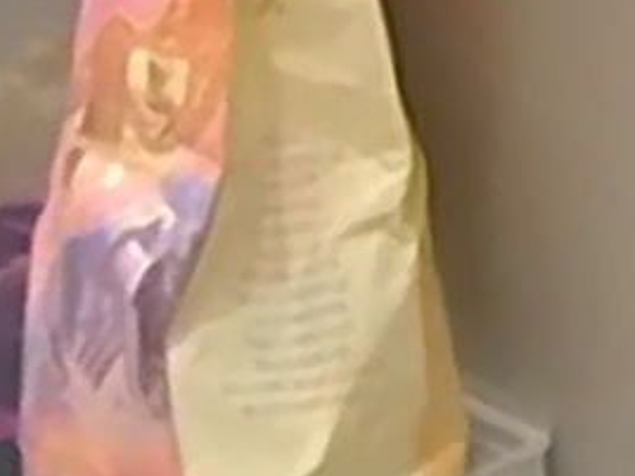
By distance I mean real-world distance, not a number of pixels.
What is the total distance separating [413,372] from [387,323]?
0.035 meters

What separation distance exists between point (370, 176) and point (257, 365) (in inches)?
4.10

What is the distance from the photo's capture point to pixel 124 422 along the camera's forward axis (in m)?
0.881

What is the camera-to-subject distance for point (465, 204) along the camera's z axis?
1.014 meters

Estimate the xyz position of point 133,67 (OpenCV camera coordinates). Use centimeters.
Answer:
(-8.6, -8.1, 91.2)

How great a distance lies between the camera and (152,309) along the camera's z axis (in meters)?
0.869

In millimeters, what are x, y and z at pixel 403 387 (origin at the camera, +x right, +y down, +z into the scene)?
(42, 72, 915)

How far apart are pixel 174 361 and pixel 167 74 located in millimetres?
135

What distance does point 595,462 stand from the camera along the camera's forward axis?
3.426ft

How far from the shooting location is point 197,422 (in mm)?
881

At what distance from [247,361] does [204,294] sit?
0.121 feet

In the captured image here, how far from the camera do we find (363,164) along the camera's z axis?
0.900 m

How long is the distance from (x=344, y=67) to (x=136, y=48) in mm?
99

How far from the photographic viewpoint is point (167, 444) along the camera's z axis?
2.884 feet

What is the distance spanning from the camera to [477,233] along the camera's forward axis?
1019 mm

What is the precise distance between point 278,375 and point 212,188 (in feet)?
0.307

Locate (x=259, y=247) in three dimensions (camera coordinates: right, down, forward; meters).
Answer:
(-0.027, 0.005, 0.905)

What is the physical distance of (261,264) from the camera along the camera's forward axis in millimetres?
905
